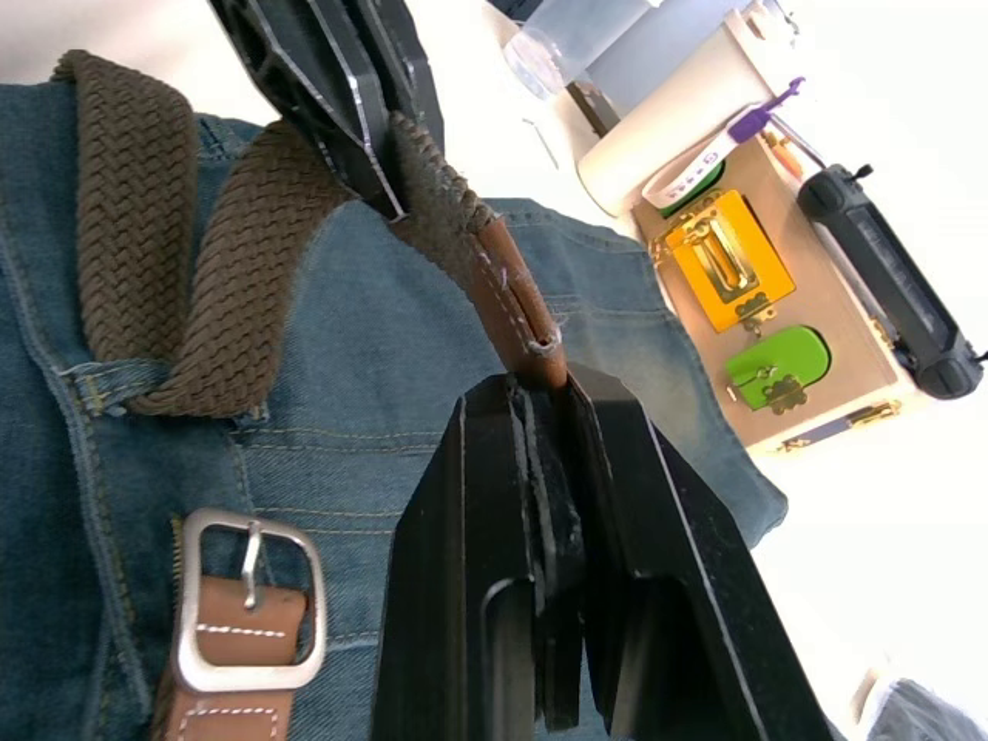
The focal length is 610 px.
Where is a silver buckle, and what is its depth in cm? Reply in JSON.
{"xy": [204, 678], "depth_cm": 13.1}
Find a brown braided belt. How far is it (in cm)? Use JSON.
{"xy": [218, 335], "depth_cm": 15.0}
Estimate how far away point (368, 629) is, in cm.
18.6
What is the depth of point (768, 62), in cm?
44.5
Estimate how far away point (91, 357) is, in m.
0.158
